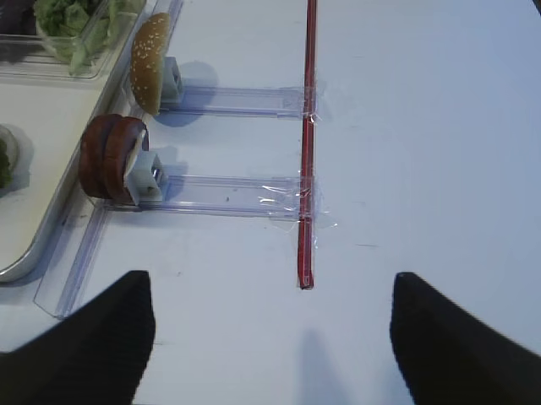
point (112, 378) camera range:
9.3 cm.
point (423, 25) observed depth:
48.2 cm.
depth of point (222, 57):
45.2 cm.
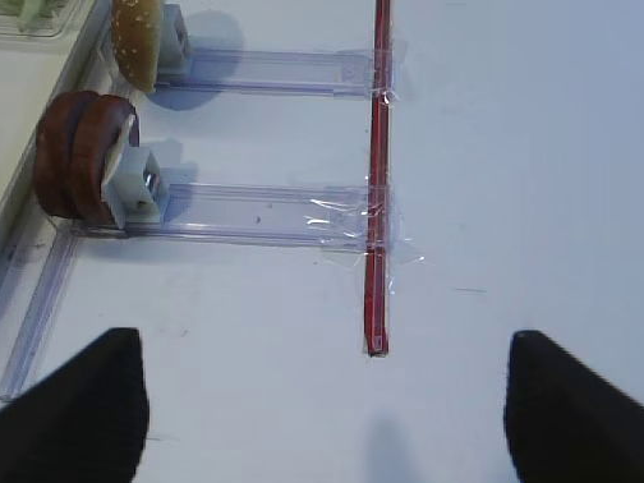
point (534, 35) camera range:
42.2 cm.
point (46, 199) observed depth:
30.8 cm.
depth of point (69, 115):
29.7 cm.
